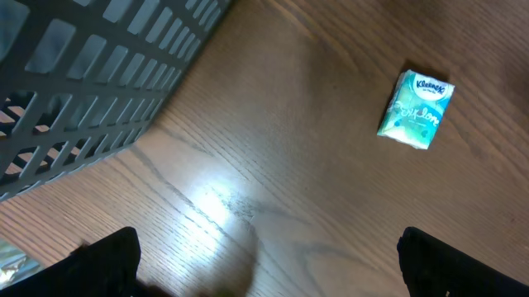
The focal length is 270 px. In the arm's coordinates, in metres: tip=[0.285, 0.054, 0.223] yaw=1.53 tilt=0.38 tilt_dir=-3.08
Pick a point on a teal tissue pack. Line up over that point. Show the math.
Teal tissue pack: pixel (423, 93)
Where the gripper would land: (273, 161)
Error right in the image ≈ 0.157 m
Error up in the image ≈ 0.078 m
Image right, in the arm's axes = (cos(yaw), sin(yaw)) = (cos(1.53), sin(1.53)) = (0.041, 0.999)
Image up, in the arm's axes = (-sin(yaw), cos(yaw)) = (-0.999, 0.041)
Move = error right × image right + error up × image up = 0.157 × (0.041, 0.999) + 0.078 × (-0.999, 0.041) = (-0.071, 0.160) m
Target = tip + move = (0.285, 0.054) + (-0.071, 0.160) = (0.214, 0.214) m
Length of the move = √((-0.071)² + 0.160²) = 0.175 m
Lined up before moving (within 0.02 m)? 0.175 ≥ 0.02, so no
